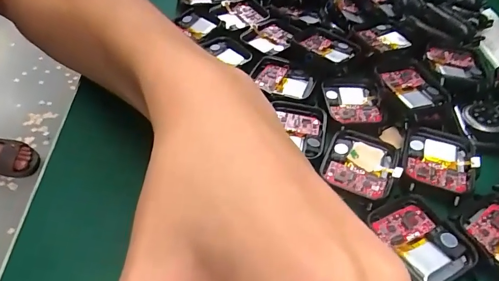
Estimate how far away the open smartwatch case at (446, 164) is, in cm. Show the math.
Endpoints: (405, 142), (480, 166)
Actual size ≈ 4.3 cm
Size in pixels = √((480 − 405)² + (166 − 142)²) = 79 px
Focal length ≈ 380 px
Distance = focal length × actual size ÷ size in pixels = 380 × 4.3 ÷ 79 = 20.7 cm
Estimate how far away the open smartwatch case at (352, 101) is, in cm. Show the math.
Endpoints: (324, 98), (379, 98)
Actual size ≈ 3.5 cm
Size in pixels = 379 − 324 = 55 px
Distance = focal length × actual size ÷ size in pixels = 380 × 3.5 ÷ 55 = 24.2 cm
